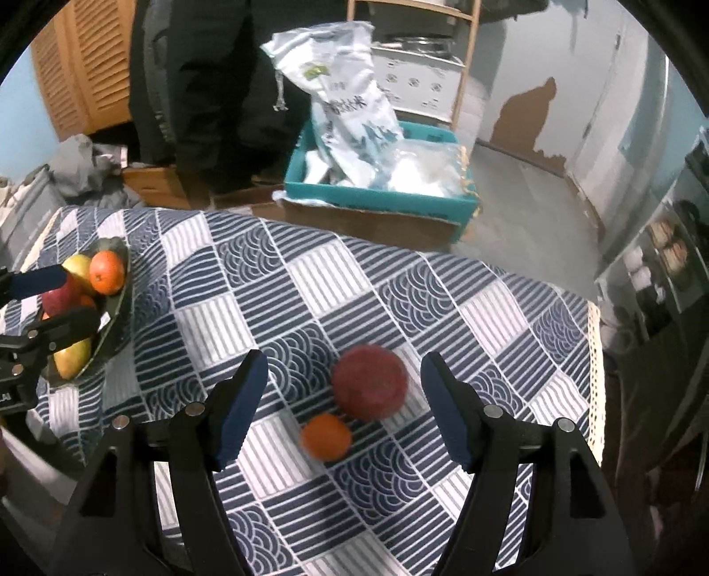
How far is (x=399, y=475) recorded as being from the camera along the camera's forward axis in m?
0.218

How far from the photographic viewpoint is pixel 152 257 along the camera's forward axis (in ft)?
1.089

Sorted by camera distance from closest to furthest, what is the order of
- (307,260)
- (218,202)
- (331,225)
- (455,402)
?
(455,402) → (307,260) → (331,225) → (218,202)

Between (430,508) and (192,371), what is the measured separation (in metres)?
0.285

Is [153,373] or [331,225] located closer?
[153,373]

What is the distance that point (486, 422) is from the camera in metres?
0.067

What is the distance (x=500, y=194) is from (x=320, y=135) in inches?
38.21

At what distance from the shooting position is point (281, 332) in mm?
292

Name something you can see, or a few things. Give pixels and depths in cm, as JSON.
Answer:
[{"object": "small orange", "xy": [326, 436], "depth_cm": 20.7}, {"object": "loose red apple", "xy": [370, 380], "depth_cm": 21.7}]

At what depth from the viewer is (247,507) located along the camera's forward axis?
0.597 feet

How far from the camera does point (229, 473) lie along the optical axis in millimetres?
204

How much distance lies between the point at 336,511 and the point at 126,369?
27.0 centimetres

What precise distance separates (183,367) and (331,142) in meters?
0.449

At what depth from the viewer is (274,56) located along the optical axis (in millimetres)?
326

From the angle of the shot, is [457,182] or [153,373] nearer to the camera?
[153,373]

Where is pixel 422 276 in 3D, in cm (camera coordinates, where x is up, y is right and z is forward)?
(1.2, 9.4, 31.5)

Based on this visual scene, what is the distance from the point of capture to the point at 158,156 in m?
0.538

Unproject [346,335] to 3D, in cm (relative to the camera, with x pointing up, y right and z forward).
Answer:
(-5.3, 0.4, 29.6)
